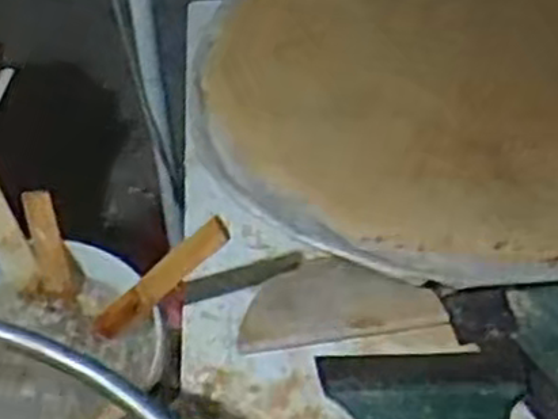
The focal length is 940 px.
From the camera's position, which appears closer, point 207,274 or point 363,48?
point 207,274

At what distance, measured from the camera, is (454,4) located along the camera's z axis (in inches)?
47.75

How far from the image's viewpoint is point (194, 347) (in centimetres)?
92.6

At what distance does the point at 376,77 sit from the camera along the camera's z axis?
1.158m

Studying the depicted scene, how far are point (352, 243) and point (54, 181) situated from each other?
157.0 centimetres

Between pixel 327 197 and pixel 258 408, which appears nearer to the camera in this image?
pixel 258 408

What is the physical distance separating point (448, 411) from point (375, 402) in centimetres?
6.8

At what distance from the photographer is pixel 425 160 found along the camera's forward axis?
1.013 metres

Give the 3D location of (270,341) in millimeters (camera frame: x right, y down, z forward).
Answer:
(-8, 130, 931)

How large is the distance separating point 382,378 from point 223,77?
0.435 m

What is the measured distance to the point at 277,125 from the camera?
3.593 ft

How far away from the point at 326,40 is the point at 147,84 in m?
0.404

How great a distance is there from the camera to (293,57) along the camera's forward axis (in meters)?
1.176

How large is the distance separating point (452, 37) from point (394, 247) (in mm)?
346

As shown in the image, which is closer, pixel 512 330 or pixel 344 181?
pixel 512 330

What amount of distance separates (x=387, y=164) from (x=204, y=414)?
354mm

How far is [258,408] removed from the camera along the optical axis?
0.877 metres

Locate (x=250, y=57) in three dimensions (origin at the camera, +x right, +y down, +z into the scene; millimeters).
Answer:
(-35, -188, 1167)

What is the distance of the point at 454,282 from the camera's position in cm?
94.7

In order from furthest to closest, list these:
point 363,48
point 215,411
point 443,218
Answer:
point 363,48, point 443,218, point 215,411

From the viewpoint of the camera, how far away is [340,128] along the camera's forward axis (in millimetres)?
1100

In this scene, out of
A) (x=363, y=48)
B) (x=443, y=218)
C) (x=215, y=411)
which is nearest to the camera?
(x=215, y=411)

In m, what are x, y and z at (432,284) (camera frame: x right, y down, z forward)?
(0.155, 0.075, 0.951)
